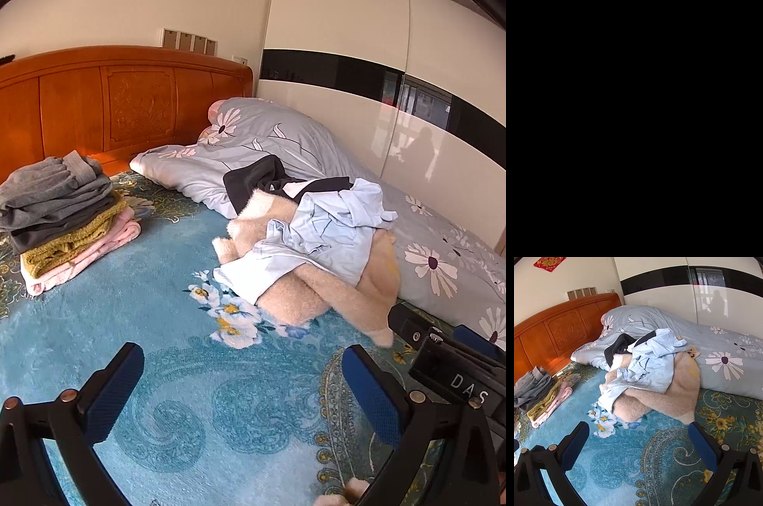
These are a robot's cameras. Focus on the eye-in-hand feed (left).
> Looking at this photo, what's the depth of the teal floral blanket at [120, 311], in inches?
roughly 13.7 inches
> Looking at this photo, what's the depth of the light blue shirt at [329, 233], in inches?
roughly 19.1 inches
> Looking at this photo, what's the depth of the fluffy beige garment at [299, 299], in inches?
roughly 14.7 inches
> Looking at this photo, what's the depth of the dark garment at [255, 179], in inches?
roughly 24.8 inches
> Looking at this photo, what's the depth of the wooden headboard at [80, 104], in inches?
roughly 23.3 inches
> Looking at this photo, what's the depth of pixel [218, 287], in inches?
roughly 17.3 inches
